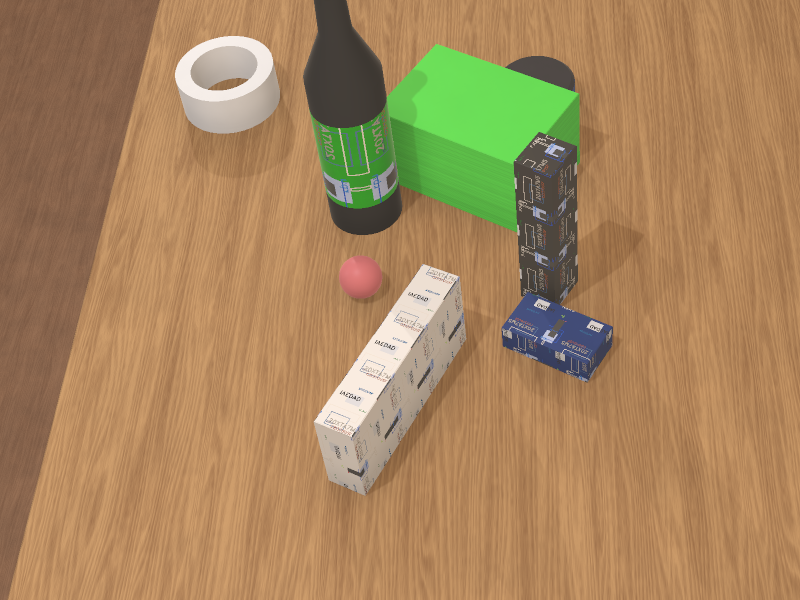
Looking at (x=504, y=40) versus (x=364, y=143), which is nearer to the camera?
(x=364, y=143)

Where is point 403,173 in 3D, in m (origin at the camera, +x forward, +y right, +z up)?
(1.455, 0.004, 0.133)

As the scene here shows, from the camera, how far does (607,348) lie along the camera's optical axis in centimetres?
129.6

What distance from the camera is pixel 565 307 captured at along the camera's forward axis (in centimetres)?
130.5

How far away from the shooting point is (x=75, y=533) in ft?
4.050

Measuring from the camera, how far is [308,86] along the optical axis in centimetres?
130.4

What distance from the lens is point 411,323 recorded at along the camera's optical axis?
1230mm

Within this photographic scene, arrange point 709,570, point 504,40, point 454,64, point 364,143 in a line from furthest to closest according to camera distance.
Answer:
point 504,40
point 454,64
point 364,143
point 709,570

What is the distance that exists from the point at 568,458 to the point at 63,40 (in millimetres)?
2283

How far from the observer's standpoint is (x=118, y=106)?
301.6cm

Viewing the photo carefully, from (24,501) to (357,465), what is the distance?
1343 millimetres

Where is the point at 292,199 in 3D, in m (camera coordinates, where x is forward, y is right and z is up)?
(1.477, -0.114, 0.107)

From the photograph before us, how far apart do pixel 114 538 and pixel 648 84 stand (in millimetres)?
759

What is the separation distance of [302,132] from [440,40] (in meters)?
0.210

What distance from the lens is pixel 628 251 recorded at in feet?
4.532

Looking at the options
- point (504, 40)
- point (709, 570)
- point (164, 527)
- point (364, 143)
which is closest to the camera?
point (709, 570)

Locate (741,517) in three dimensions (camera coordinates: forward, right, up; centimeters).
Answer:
(117.6, 28.9, -18.4)

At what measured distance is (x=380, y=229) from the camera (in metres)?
1.431

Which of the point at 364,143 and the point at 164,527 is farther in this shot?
the point at 364,143

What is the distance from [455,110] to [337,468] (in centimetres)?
39.9

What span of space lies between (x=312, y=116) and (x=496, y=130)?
0.183 meters

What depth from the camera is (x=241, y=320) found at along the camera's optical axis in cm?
137.5
